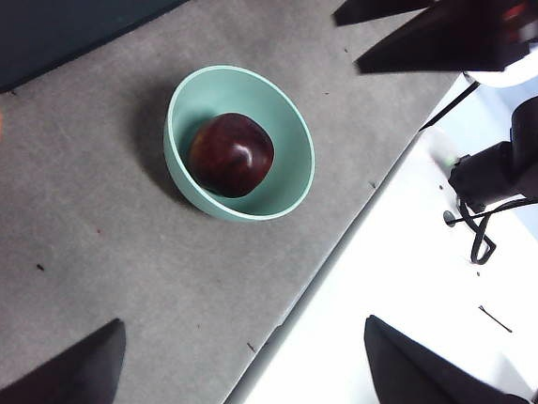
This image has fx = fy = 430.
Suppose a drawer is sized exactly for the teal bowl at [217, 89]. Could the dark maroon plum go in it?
Yes
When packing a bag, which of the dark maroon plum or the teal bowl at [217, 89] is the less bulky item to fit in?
The dark maroon plum
